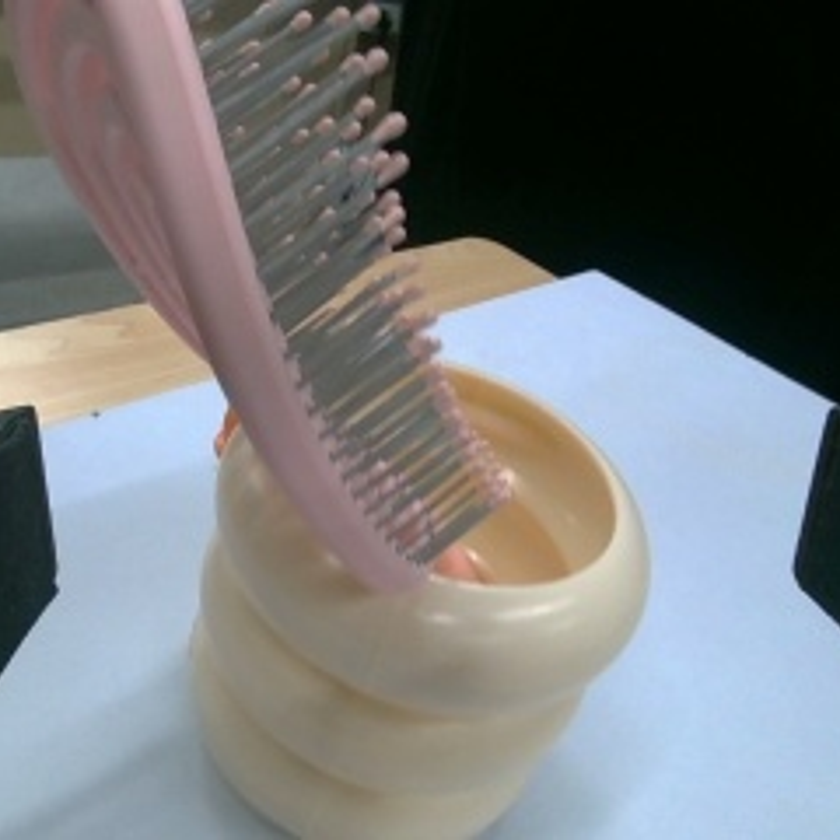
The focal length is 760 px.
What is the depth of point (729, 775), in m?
0.24
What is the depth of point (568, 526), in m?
0.19
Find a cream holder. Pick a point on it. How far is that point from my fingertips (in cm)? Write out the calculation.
Where the fingertips would meet: at (410, 433), depth ≈ 11.2 cm
Cream holder: at (390, 701), depth ≈ 15.7 cm
Forward = object depth − fingertip depth = 15.7 − 11.2 = 4.5 cm
Right of the fingertips ≈ 0.0 cm
Down from the fingertips ≈ 5.6 cm
Straight-line distance = √(forward² + right² + down²) = √(4.5² + 0.0² + 5.6²) = 7.2 cm
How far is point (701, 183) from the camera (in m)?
0.84
